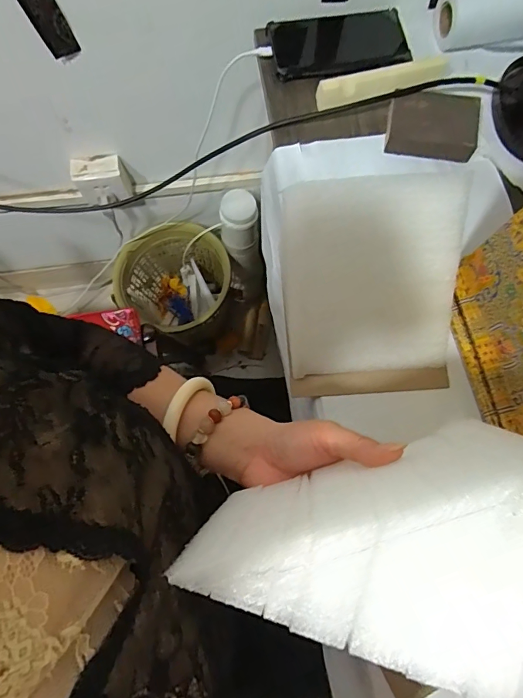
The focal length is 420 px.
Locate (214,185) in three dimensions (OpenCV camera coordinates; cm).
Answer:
(-9.6, -33.1, 85.7)

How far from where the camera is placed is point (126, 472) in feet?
0.82

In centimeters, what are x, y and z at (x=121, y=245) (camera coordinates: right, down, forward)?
(-32.5, -23.9, 97.8)

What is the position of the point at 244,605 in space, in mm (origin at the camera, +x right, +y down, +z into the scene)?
(-7, 114, 189)

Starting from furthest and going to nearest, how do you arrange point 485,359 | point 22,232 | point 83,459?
1. point 22,232
2. point 485,359
3. point 83,459

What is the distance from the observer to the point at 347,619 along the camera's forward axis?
183 mm

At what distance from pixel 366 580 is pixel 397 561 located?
0.052 ft

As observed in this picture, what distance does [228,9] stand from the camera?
1.723ft

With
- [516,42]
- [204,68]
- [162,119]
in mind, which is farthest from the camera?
[162,119]

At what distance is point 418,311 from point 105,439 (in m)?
0.31

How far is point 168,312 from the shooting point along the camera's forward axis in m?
1.12

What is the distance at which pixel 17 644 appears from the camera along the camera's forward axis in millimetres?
175

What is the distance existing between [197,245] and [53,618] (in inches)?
38.65

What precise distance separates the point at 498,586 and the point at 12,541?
0.21 meters

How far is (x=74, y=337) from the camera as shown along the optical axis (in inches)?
15.16

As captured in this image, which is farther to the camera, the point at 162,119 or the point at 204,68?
the point at 162,119

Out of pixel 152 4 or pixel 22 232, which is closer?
pixel 152 4

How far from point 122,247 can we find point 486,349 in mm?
803

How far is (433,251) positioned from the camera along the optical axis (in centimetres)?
38.6

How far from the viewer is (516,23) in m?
0.50

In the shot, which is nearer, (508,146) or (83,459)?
(83,459)

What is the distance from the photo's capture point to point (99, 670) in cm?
20.5

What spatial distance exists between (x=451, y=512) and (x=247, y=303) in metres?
1.04
